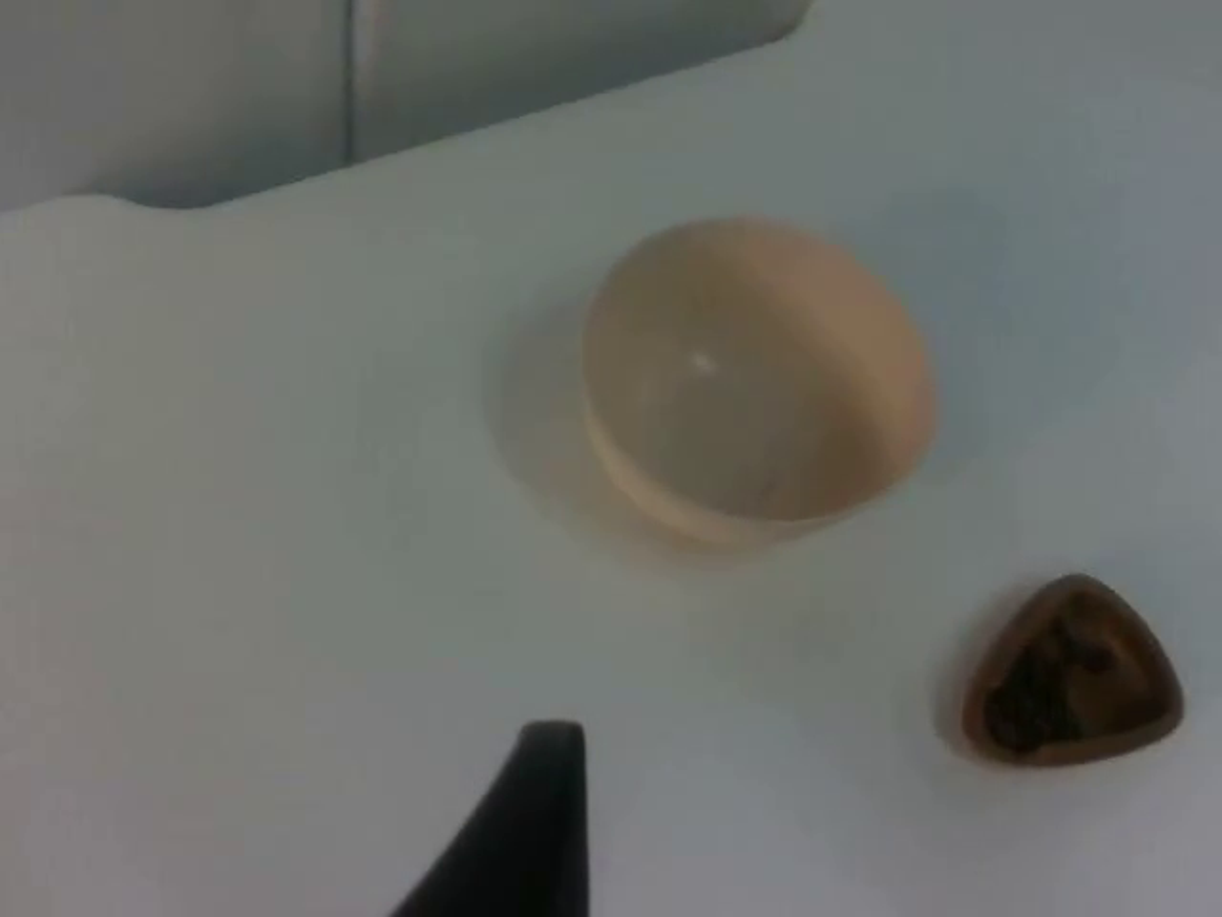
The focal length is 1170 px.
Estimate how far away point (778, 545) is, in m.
0.506
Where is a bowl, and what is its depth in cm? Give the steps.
Position in the image: (757, 381)
Endpoints: (586, 418), (919, 335)
Size in pixels = √((919 − 586)² + (418 − 335)²) = 343 px
Real size ≈ 14.5 cm
Distance from the camera = focal length × real size / size in pixels = 1170 × 14.5 / 343 = 49.5 cm
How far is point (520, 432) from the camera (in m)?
0.510
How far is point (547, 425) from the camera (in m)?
0.514
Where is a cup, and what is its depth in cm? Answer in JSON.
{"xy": [1070, 673], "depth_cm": 49.8}
